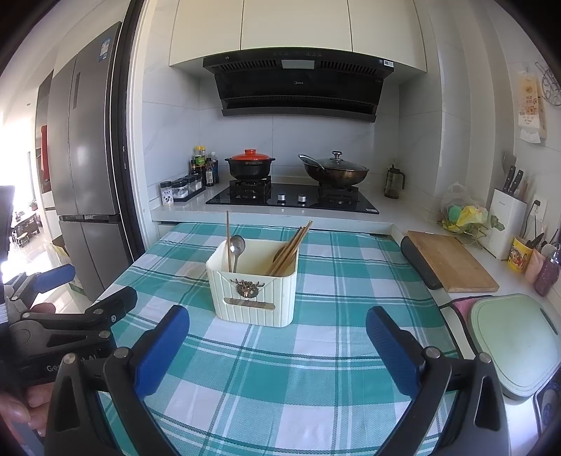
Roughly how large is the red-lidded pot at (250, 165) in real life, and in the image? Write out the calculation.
True size ≈ 20.3 cm
Opposite edges: (228, 164), (270, 164)
Size in the image = 270 − 228 = 42 px
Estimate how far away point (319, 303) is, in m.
0.462
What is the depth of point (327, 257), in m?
0.634
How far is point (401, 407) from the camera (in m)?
0.221
